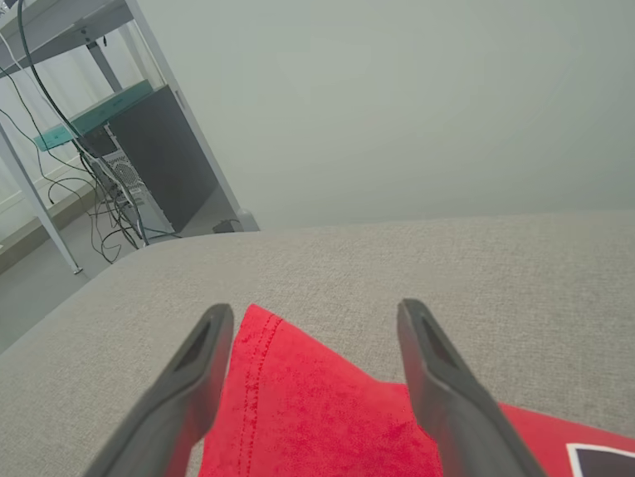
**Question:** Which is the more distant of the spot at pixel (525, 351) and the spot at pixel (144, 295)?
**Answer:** the spot at pixel (144, 295)

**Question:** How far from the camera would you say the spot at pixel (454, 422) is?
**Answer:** 71 millimetres

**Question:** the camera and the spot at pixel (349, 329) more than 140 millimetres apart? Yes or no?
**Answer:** yes

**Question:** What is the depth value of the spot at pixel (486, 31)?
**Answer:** 522 millimetres

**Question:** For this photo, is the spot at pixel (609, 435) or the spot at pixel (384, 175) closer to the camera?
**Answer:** the spot at pixel (609, 435)

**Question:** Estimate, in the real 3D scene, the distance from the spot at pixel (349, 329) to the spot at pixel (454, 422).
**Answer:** 225 millimetres

